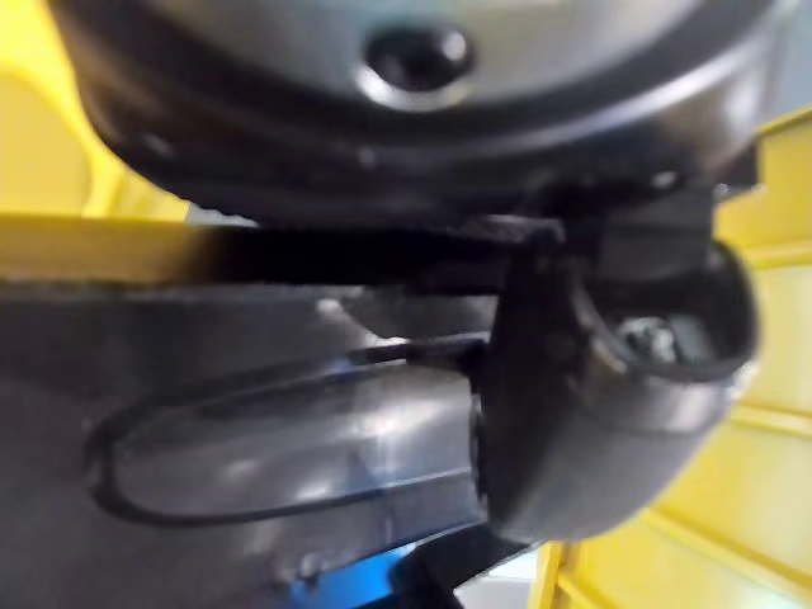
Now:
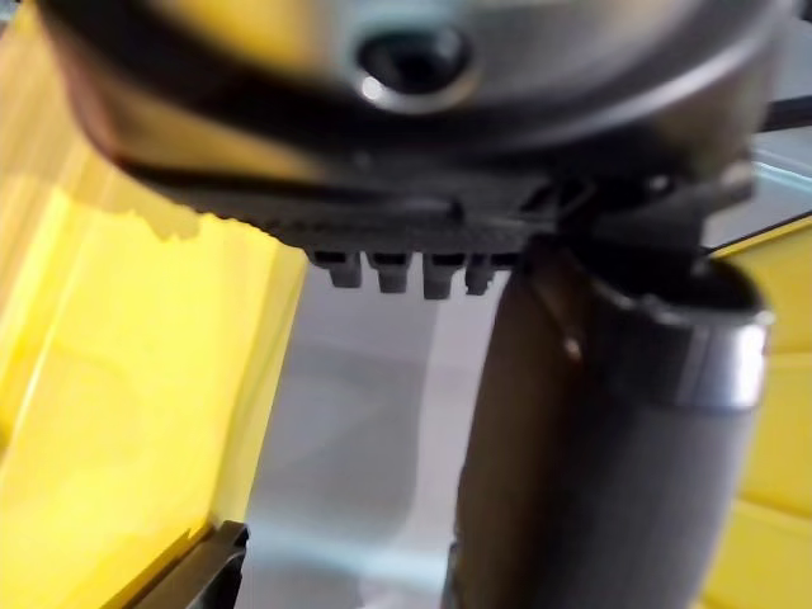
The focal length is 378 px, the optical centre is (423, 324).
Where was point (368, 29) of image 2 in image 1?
moved
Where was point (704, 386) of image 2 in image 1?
moved
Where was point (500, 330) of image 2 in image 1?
on the gripper
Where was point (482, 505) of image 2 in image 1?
on the gripper
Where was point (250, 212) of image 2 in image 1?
on the gripper
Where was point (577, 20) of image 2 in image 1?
moved
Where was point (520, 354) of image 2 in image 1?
on the gripper
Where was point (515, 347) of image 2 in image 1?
on the gripper
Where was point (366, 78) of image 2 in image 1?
moved
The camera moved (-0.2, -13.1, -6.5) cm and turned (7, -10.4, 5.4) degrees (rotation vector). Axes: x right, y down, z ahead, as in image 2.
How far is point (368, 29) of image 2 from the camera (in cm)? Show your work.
In image 1: it moved, so can't triangulate
Estimated depth ≈ 4.1 cm
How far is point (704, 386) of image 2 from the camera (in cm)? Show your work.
In image 1: it moved, so can't triangulate
Estimated depth ≈ 4.4 cm
